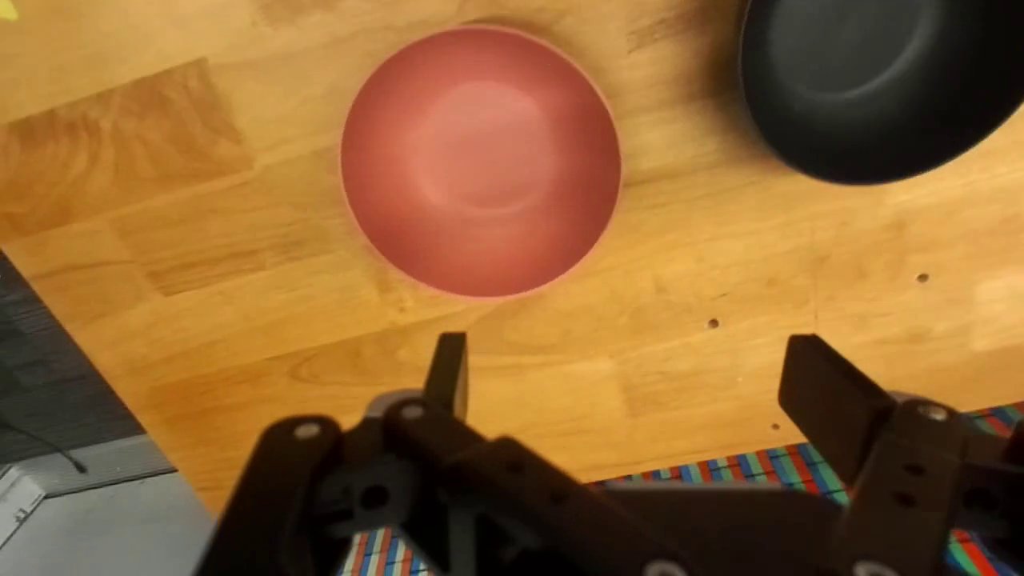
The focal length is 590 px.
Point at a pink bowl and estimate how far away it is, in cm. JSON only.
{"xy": [482, 160], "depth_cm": 41.6}
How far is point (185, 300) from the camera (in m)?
0.481
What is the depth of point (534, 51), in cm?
35.5
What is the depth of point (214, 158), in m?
0.421
